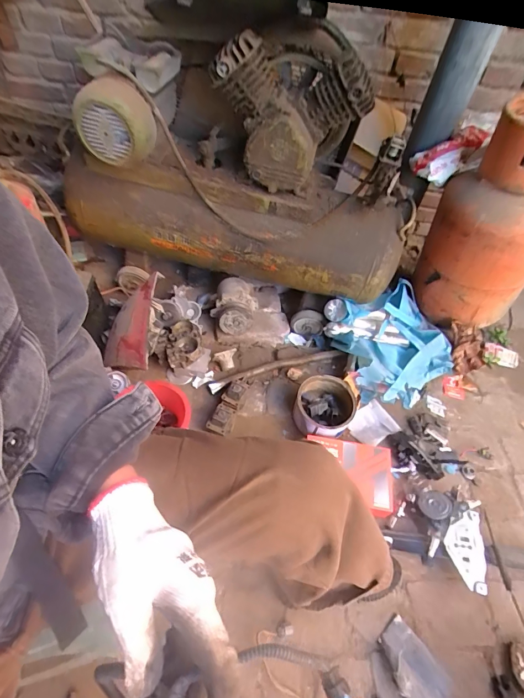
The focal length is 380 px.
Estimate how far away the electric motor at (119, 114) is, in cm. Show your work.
Edge pixels: (115, 73), (115, 166)
Physical size ~ 20.0 cm
Size in the image = 166 - 73 = 93 px
Depth = focal length * physical size / size in the image = 380 * 20.0 / 93 = 81.7 cm
